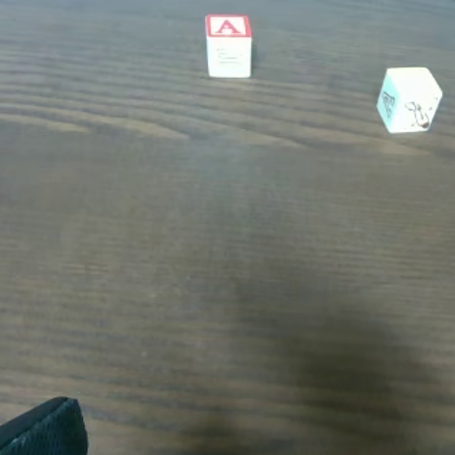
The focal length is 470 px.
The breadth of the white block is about 4.1 cm.
